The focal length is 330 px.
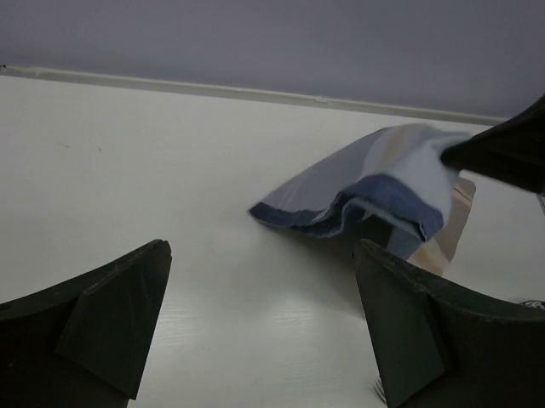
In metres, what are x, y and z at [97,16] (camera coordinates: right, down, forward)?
(-0.279, -0.303, 0.517)

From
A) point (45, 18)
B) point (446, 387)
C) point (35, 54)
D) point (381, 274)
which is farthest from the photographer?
point (35, 54)

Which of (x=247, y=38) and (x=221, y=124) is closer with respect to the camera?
(x=247, y=38)

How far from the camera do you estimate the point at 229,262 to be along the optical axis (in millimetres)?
518

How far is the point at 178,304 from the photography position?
477 mm

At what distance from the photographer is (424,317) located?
82mm

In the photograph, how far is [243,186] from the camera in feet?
1.895

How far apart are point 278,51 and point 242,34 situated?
75mm

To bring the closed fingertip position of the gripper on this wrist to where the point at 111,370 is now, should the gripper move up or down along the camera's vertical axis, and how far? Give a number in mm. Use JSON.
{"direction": "down", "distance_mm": 32}

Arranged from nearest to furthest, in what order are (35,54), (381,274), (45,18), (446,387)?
(446,387) < (381,274) < (45,18) < (35,54)

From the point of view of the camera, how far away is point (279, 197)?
573mm

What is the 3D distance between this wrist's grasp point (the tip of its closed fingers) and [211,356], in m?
0.374

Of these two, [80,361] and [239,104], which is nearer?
[80,361]

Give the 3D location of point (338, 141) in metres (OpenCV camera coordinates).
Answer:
(0.128, -0.136, 0.672)

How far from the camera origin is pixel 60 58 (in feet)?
1.911

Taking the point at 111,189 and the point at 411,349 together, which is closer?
the point at 411,349

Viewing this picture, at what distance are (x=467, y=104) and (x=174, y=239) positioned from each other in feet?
2.398

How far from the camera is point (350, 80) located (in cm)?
68.6

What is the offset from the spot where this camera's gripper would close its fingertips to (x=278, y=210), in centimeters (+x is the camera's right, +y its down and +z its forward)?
(1.1, -1.4, 40.3)

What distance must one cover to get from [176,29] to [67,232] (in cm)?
36.7

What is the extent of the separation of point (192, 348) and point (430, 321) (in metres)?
0.442

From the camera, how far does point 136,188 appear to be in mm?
536

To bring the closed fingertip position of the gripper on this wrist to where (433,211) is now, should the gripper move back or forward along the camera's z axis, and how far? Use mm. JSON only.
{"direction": "forward", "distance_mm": 164}

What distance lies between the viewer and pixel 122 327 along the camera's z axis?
10.5cm

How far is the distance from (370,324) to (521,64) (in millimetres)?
796

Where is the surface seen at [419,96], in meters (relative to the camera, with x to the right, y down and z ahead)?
(0.325, -0.253, 0.744)

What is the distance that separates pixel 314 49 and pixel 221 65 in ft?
0.574
